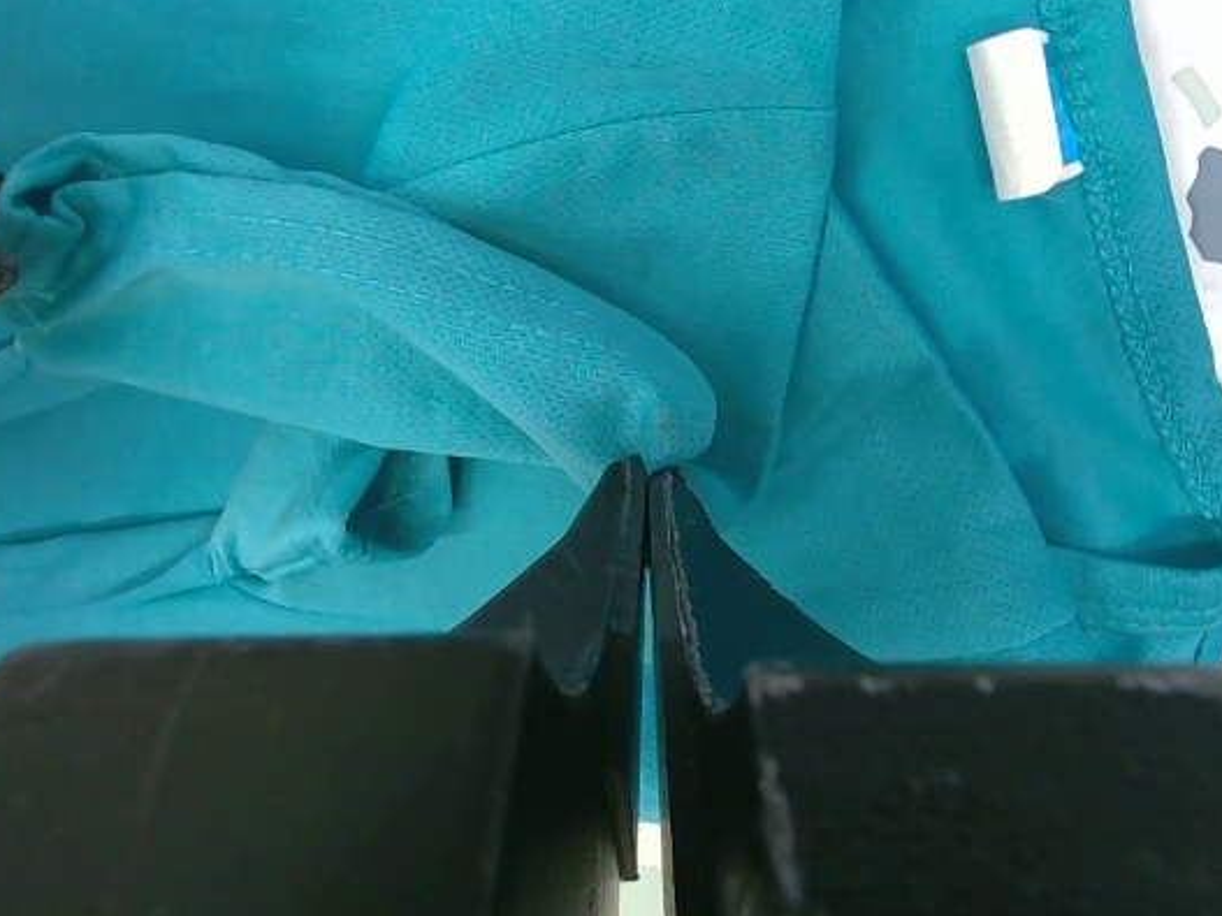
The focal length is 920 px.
object length the small white tag	1.0 inches
